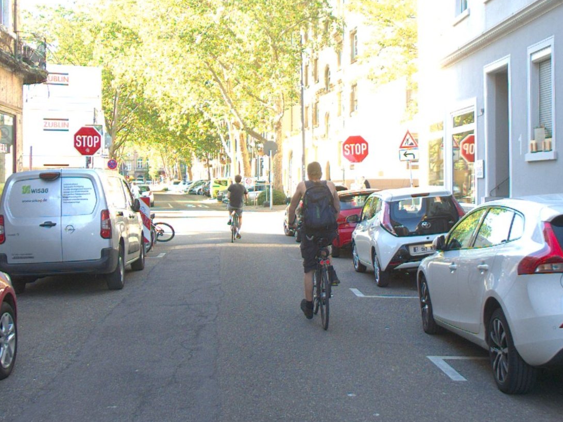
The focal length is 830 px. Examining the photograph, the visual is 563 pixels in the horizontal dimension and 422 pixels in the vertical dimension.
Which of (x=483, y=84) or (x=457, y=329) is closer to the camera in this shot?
(x=457, y=329)

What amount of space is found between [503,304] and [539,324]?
87cm

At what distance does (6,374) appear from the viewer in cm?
677

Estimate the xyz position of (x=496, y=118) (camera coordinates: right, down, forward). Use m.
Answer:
(4.92, -2.02, 19.13)

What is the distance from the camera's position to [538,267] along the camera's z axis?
6.05 metres

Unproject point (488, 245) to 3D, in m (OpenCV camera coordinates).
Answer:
(1.78, 0.28, 7.21)

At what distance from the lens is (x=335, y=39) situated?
56125 millimetres

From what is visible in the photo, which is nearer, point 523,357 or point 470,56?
point 523,357

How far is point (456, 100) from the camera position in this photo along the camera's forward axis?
856 inches

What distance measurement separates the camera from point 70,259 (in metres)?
12.1

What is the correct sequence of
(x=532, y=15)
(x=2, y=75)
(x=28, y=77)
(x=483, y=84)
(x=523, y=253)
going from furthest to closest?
(x=28, y=77) > (x=2, y=75) > (x=483, y=84) > (x=532, y=15) > (x=523, y=253)

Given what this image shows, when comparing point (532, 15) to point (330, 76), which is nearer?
point (532, 15)

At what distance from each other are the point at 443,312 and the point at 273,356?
192cm

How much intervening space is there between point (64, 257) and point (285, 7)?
36.0 m

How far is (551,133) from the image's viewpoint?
15.5m

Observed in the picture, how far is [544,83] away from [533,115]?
0.64 metres

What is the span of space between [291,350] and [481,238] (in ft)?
6.60

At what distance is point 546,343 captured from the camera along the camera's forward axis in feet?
19.5

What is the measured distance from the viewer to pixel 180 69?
1902 inches

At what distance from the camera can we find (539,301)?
19.6 feet

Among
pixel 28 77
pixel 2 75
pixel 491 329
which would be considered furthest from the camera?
pixel 28 77

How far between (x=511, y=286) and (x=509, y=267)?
0.17 meters

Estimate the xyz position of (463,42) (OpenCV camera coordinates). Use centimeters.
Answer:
(458, -404, 2091)
